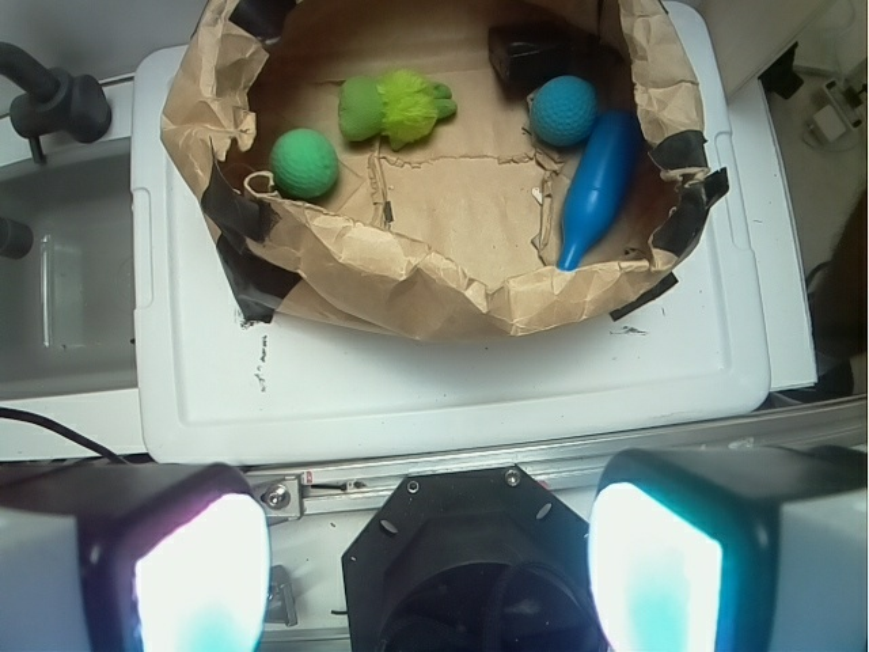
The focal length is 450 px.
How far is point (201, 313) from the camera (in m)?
0.289
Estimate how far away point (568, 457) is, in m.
0.276
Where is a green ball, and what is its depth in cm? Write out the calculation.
Pixel: (304, 163)
Edges: (269, 164), (338, 164)
Span in pixels = 338 - 269 = 69 px
Physical span ≈ 4.4 cm
Depth = focal length · physical span / span in pixels = 450 · 4.4 / 69 = 28.7 cm
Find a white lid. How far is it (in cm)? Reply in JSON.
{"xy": [448, 381], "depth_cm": 28.0}
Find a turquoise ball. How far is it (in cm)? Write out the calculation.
Pixel: (564, 110)
Edges: (563, 76), (563, 148)
Span in pixels = 148 - 76 = 72 px
Physical span ≈ 4.2 cm
Depth = focal length · physical span / span in pixels = 450 · 4.2 / 72 = 26.2 cm
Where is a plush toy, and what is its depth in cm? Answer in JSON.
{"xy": [395, 107], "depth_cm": 26.9}
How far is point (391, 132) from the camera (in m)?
0.278
